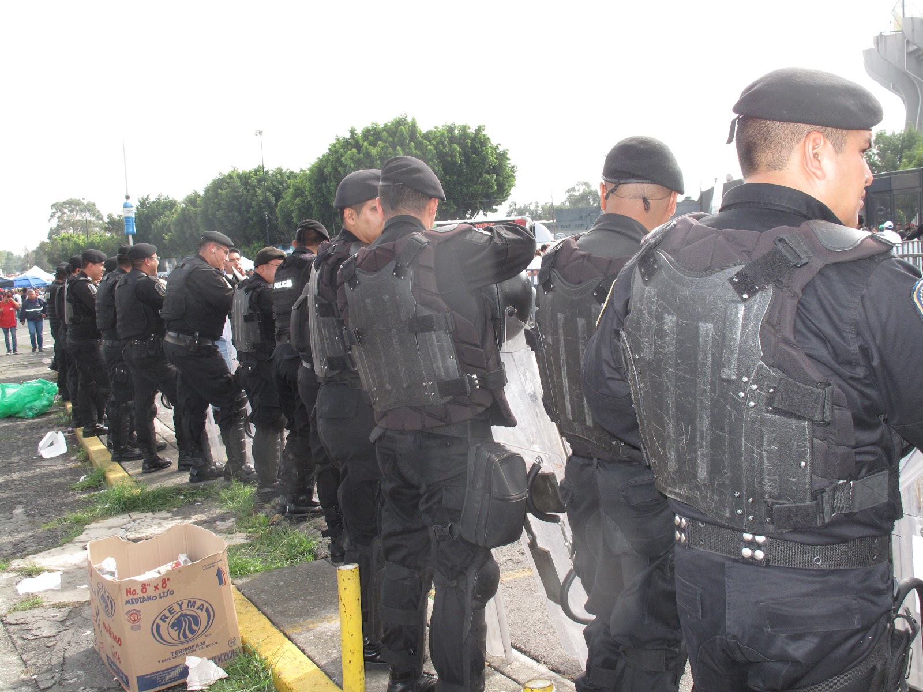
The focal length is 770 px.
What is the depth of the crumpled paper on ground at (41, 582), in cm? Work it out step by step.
Edges: (16, 585), (61, 579)
Real size ≈ 27.3 cm
Apparent size = √((61 − 16)² + (585 − 579)²) = 45 px
Distance from the camera = focal length × real size ÷ apparent size = 770 × 27.3 ÷ 45 = 467.1 cm
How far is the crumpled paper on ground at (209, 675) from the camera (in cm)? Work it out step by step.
Edges: (188, 674), (228, 674)
Real size ≈ 17.7 cm
Apparent size = 228 − 188 = 40 px
Distance from the camera = focal length × real size ÷ apparent size = 770 × 17.7 ÷ 40 = 340.7 cm
